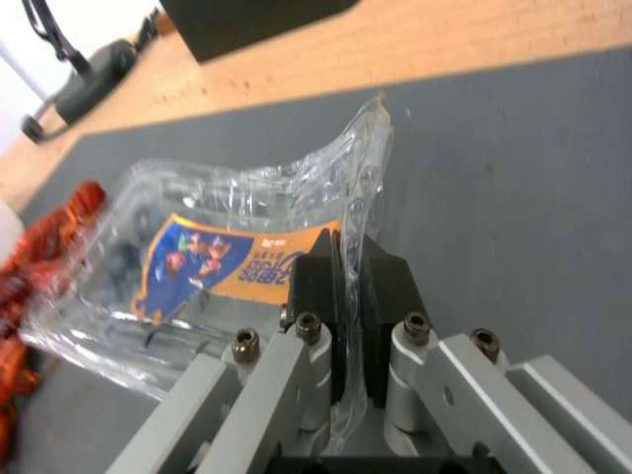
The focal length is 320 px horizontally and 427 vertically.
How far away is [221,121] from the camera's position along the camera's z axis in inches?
11.75

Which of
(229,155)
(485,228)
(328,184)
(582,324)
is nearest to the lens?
(582,324)

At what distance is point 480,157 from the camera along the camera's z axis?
160 mm

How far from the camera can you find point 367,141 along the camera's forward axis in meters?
0.16

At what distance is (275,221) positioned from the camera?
17.5cm

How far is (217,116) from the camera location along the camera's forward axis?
30.8cm

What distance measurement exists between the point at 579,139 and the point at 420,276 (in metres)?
0.09

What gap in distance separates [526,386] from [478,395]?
0.02 meters

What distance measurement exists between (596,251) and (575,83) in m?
0.08

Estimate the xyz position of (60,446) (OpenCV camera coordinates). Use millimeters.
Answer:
(-155, 91, 189)

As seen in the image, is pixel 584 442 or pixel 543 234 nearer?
pixel 584 442

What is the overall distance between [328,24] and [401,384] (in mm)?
286

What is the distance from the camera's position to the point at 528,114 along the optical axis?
0.526ft

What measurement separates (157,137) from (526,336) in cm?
35.9

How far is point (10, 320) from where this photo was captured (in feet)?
0.78

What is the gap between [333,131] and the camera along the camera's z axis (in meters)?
0.22

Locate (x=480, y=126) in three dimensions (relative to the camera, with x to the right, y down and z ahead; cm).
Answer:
(8.7, -4.6, 16.9)

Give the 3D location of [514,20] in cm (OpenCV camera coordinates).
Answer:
(12.3, -10.5, 19.8)

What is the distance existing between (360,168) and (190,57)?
375mm

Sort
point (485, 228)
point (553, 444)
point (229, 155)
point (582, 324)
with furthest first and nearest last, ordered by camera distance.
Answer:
point (229, 155)
point (485, 228)
point (582, 324)
point (553, 444)

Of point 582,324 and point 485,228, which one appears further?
point 485,228

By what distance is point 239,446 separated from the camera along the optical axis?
0.06 metres

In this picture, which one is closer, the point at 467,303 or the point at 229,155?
the point at 467,303
